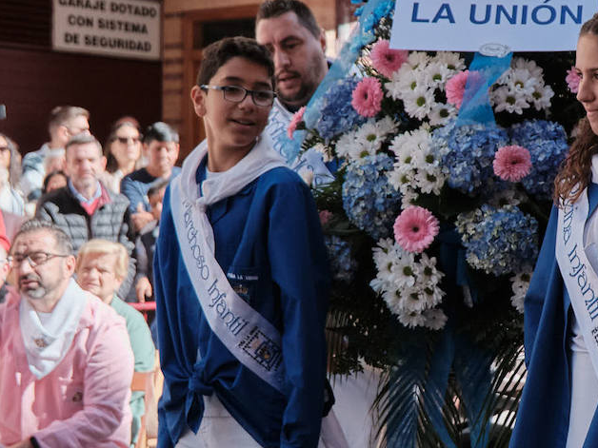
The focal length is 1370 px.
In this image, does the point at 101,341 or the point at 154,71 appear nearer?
the point at 101,341

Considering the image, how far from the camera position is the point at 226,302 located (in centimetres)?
353

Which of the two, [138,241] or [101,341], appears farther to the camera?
[138,241]

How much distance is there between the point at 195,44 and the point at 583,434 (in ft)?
36.7

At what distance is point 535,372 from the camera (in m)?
2.78

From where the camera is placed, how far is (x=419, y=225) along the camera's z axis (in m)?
3.49

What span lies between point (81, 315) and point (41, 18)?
25.4ft

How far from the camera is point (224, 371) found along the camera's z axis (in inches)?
140

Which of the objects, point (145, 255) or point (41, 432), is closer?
point (41, 432)

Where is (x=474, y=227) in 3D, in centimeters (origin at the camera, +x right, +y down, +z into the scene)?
(44, 1, 341)

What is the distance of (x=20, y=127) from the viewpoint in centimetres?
1270

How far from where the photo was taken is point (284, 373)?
356 cm

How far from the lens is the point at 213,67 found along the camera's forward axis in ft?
12.3

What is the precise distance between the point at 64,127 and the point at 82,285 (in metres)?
3.66

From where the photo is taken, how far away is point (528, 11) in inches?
140

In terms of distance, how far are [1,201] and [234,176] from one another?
566 centimetres

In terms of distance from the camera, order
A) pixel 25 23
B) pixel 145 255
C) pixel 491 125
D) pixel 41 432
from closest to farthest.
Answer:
1. pixel 491 125
2. pixel 41 432
3. pixel 145 255
4. pixel 25 23

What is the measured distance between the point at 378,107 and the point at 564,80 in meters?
0.50

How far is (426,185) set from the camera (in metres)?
3.49

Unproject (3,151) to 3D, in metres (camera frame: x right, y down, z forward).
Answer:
(-2.12, -0.52, 10.01)

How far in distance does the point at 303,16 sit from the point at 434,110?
52.0 inches

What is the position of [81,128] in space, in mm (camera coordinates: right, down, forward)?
(-1498, -659, 9578)

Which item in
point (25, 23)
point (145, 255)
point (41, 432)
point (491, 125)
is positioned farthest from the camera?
point (25, 23)
